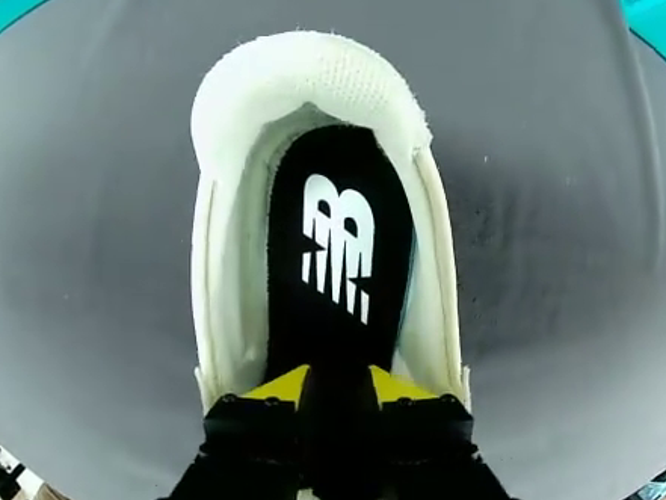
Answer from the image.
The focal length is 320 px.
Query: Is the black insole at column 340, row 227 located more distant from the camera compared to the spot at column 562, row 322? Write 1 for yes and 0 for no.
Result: 0
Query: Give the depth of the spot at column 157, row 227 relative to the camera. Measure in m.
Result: 0.165m.
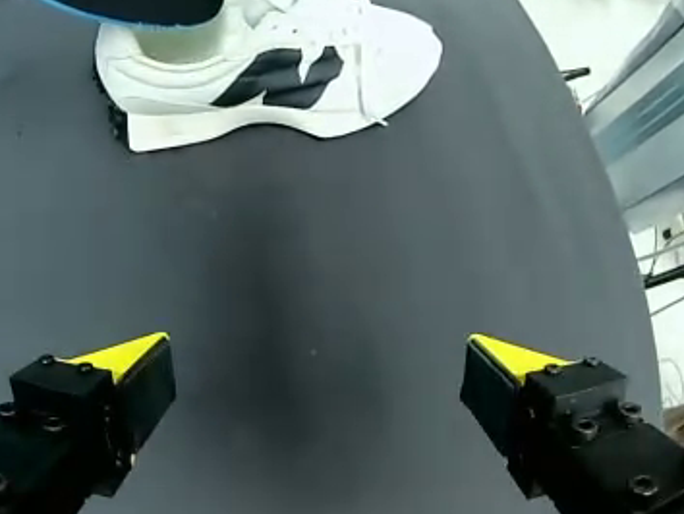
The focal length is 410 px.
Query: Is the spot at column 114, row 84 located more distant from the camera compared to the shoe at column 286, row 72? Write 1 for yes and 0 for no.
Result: 0
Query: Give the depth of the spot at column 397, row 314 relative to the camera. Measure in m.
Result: 0.304m.
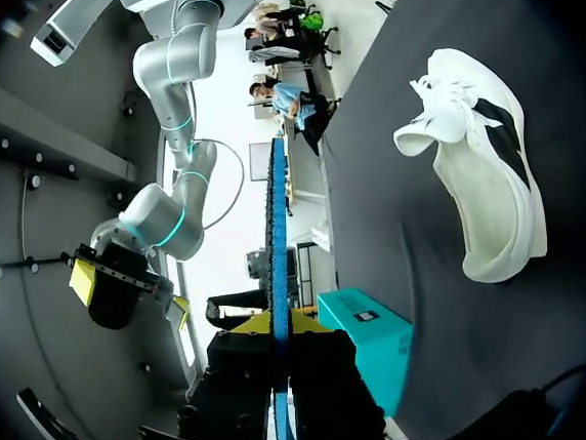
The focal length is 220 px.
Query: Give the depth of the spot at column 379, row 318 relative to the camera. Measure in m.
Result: 0.443m.
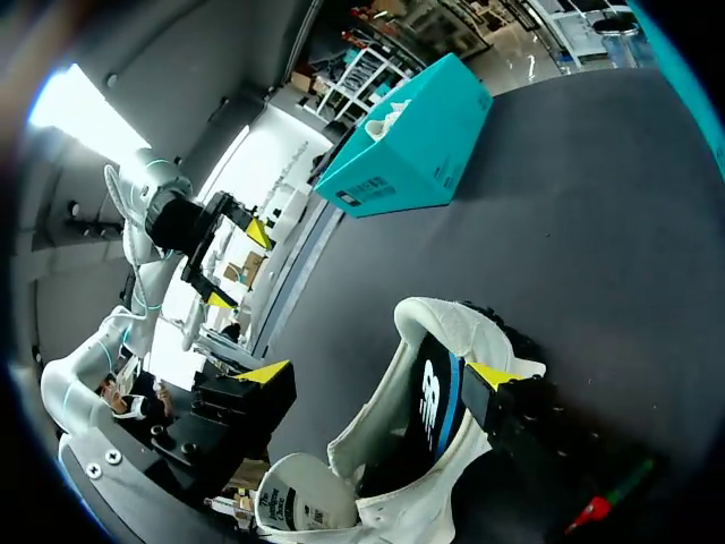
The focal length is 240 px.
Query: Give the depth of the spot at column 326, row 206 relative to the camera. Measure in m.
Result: 1.152m.
